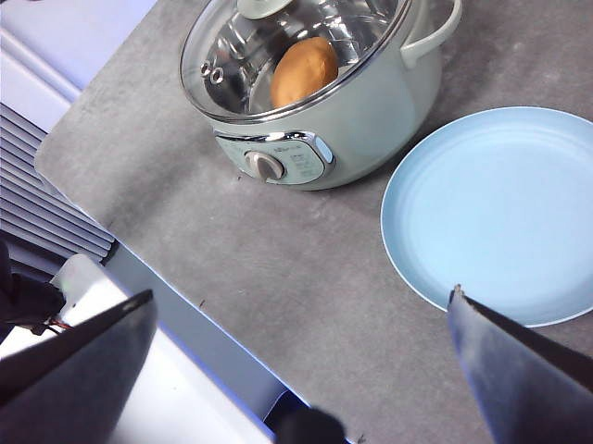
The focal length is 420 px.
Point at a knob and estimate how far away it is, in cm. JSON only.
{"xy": [264, 166], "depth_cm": 38.5}
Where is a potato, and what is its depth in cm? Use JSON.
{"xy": [308, 67], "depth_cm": 39.6}
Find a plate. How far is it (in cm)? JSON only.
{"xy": [486, 208], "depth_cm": 36.9}
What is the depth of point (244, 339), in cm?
41.9
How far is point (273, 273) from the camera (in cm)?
43.8
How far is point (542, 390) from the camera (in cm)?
9.0
